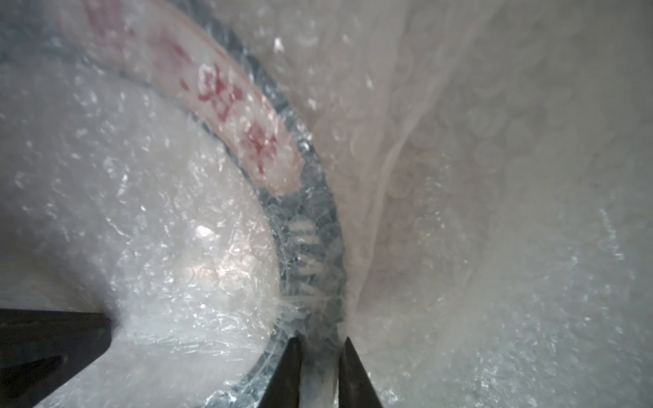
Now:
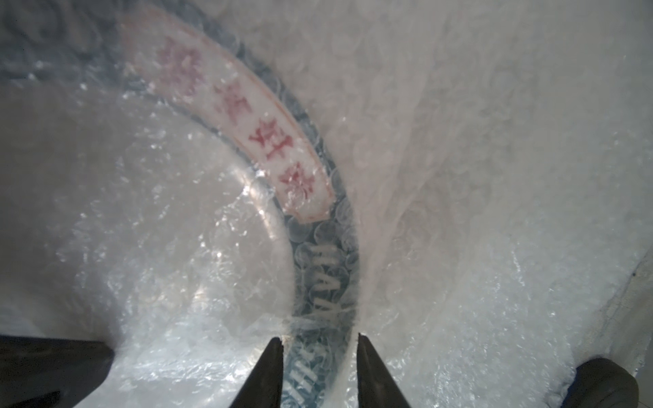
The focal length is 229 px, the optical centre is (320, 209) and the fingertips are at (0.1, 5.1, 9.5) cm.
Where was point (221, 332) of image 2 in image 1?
[211, 310]
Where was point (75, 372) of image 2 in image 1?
[69, 340]
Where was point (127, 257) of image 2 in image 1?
[102, 235]
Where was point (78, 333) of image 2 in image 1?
[84, 306]
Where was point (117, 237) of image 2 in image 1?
[87, 216]
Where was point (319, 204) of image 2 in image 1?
[287, 170]
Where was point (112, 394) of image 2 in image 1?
[122, 360]
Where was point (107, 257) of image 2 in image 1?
[86, 236]
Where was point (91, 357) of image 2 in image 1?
[83, 327]
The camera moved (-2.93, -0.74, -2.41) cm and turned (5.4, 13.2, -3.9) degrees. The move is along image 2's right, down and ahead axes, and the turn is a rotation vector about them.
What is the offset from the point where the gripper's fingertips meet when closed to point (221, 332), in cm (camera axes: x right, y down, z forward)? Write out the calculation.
In image 1: (211, 310)
Lens distortion: small
With the camera's turn undone = (211, 310) rotated by (-5.4, -13.2, 3.9) degrees = (119, 345)
Disparity in x = 119 - 221 = -102 px
Pixels from centre = 119 - 320 = -201 px
Depth = (focal length · move right - pixels from centre · move ahead) / disparity = (229 · (-2.93) - (-201) · (-2.41)) / (-102) = (-670.97 - 484.41) / (-102) = -1155.38 / (-102) = 11.3 cm
Right of the camera ≈ -4.9 cm
Down from the camera ≈ 5.7 cm
From the fingertips = (right, down, depth) - fingertips = (-4.9, 5.7, 11.3) - (0.1, 5.1, 9.5) = (-5.0, 0.6, 1.8) cm
If I closed now, would that point be between the fingertips? maybe
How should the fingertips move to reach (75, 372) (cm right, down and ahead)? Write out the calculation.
In image 1: (69, 340)
Lens distortion: small
With the camera's turn undone = (69, 340) rotated by (-5.4, -13.2, 3.9) degrees = (-137, 405)
Disparity in x = -137 - 75 = -212 px
Pixels from centre = -137 - 320 = -457 px
Depth = (focal length · move right - pixels from centre · move ahead) / disparity = (229 · (-2.93) - (-457) · (-2.41)) / (-212) = (-670.97 - 1101.37) / (-212) = -1772.34 / (-212) = 8.4 cm
Right of the camera ≈ -9.1 cm
Down from the camera ≈ 5.6 cm
From the fingertips = (right, down, depth) - fingertips = (-9.1, 5.6, 8.4) - (0.1, 5.1, 9.5) = (-9.2, 0.5, -1.1) cm
If I closed now, would that point be between the fingertips? no
